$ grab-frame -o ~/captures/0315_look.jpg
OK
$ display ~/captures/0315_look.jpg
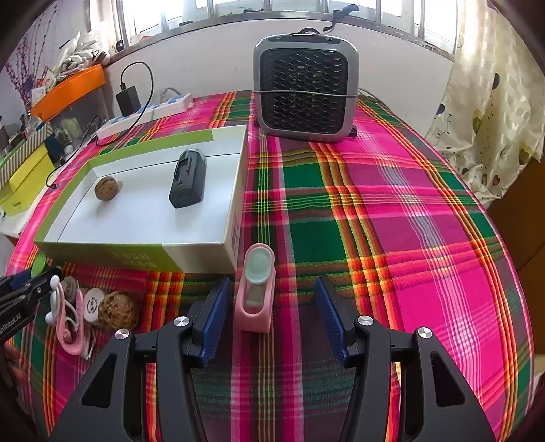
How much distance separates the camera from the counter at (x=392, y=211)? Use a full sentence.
The estimated depth of the counter at (x=392, y=211) from the camera is 6.3 inches.
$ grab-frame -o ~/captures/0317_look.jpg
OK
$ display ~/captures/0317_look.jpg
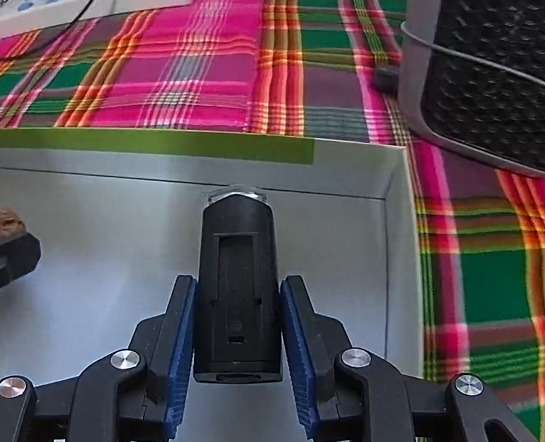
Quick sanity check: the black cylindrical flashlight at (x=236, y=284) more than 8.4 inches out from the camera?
No
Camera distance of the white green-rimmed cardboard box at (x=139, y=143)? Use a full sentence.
The white green-rimmed cardboard box at (x=139, y=143) has a depth from the camera of 6.3 inches.
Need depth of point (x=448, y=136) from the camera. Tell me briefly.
The range from the camera to point (x=448, y=136) is 6.8 inches.
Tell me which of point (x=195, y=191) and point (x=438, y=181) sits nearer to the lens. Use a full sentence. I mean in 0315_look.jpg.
Out of point (x=195, y=191) and point (x=438, y=181), closest to the camera is point (x=195, y=191).
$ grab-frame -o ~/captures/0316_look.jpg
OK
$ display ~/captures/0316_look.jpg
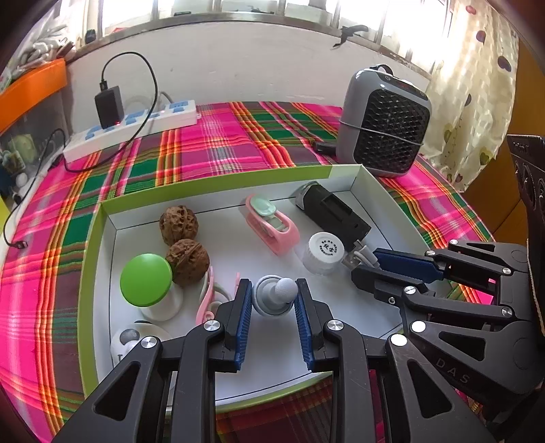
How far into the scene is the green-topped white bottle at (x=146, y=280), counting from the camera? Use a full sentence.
The green-topped white bottle at (x=146, y=280) is at a depth of 3.8 inches.
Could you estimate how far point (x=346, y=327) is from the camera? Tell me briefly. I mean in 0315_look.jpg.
The picture puts point (x=346, y=327) at a depth of 2.8 inches.
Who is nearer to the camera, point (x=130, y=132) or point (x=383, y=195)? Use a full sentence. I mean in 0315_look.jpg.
Looking at point (x=130, y=132) and point (x=383, y=195), what sits nearer the lens is point (x=383, y=195).
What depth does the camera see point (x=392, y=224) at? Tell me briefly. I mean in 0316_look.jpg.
Point (x=392, y=224) sits 6.5 inches from the camera.
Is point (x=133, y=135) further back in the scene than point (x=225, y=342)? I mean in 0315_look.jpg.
Yes
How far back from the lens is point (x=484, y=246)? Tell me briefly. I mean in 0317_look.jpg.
From the lens, point (x=484, y=246) is about 6.2 inches away.
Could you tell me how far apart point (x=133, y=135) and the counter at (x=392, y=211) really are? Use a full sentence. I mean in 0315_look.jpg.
Between point (x=133, y=135) and the counter at (x=392, y=211), the distance is 17.4 inches.
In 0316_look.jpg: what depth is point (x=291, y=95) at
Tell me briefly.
The camera is separated from point (x=291, y=95) by 17.1 inches.
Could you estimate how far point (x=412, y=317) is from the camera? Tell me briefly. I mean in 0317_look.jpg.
By my estimate, point (x=412, y=317) is 4.4 inches from the camera.
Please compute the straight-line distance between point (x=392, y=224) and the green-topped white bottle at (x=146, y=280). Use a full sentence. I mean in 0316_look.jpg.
Taking depth into account, point (x=392, y=224) and the green-topped white bottle at (x=146, y=280) are 7.5 inches apart.
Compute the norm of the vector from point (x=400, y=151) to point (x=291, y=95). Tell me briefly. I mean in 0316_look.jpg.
The estimated distance from point (x=291, y=95) to point (x=400, y=151) is 13.6 inches.
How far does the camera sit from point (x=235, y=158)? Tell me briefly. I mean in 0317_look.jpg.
Point (x=235, y=158) appears at a camera distance of 6.3 inches.
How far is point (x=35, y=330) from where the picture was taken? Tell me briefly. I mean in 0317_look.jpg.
The distance between the lens and point (x=35, y=330) is 5.5 inches.
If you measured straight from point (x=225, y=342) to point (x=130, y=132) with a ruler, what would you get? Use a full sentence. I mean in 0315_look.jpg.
In the real scene, point (x=225, y=342) and point (x=130, y=132) are separated by 17.6 inches, point to point.
